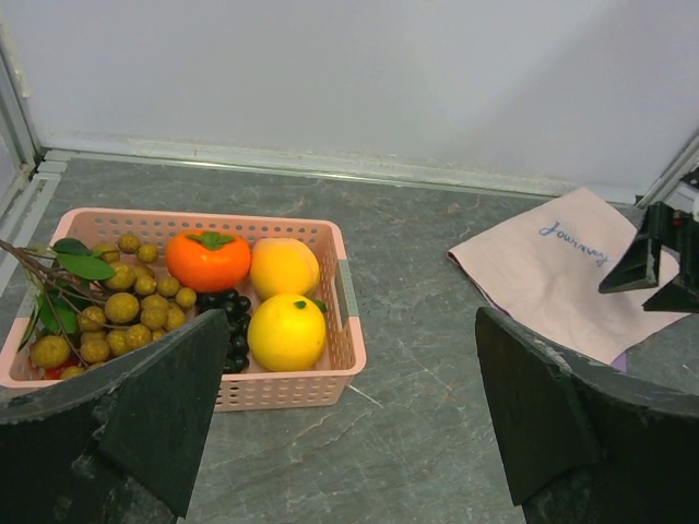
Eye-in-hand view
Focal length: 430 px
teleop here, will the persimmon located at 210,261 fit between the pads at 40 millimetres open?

nope

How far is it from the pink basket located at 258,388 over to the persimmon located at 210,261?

141 millimetres

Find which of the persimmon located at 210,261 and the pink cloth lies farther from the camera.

the pink cloth

